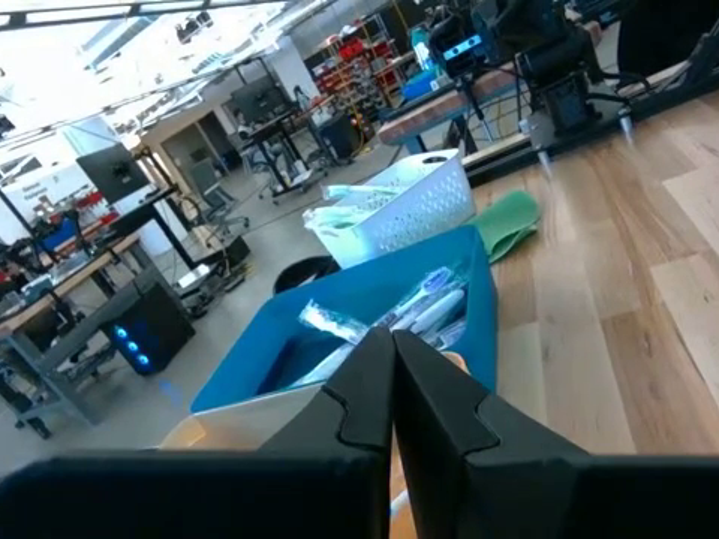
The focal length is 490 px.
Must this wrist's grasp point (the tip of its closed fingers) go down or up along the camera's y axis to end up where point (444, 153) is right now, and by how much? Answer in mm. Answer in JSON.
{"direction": "up", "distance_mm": 176}

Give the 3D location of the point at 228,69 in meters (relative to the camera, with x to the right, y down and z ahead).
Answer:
(-1.435, -2.187, 5.291)

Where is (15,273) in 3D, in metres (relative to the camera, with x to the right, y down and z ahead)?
(-2.530, 0.028, 3.506)

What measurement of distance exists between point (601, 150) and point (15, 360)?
3.87 meters

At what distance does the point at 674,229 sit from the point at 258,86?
553.3 centimetres

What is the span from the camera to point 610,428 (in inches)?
10.79

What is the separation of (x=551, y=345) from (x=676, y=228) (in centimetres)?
15.7

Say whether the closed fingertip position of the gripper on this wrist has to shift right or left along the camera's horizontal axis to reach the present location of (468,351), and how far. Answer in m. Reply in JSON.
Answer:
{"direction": "right", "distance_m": 0.061}

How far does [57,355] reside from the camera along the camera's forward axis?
323.1 centimetres

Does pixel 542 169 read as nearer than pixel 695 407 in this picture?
No

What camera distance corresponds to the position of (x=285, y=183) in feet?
18.62

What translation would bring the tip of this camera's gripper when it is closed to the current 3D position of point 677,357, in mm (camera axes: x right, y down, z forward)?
(184, 33, 183)

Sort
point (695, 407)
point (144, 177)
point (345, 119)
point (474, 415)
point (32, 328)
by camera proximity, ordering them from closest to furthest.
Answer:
1. point (474, 415)
2. point (695, 407)
3. point (32, 328)
4. point (144, 177)
5. point (345, 119)

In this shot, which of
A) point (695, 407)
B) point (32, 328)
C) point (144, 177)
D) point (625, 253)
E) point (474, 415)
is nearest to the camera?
point (474, 415)

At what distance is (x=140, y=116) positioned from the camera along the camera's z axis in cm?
506.5

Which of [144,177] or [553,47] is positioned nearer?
[553,47]

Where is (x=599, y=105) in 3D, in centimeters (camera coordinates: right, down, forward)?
(33.7, -23.0, 68.1)

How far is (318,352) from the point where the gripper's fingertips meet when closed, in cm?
42.7

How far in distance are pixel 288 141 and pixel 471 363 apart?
5.58 m

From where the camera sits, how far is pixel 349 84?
5.41m

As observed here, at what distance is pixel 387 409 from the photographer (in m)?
0.07

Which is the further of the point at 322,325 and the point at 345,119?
the point at 345,119

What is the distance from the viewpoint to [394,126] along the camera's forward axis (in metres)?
1.78

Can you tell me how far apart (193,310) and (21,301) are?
129.1 cm

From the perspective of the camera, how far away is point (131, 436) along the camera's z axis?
2.79m

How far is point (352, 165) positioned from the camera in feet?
18.30

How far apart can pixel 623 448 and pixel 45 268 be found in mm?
4206
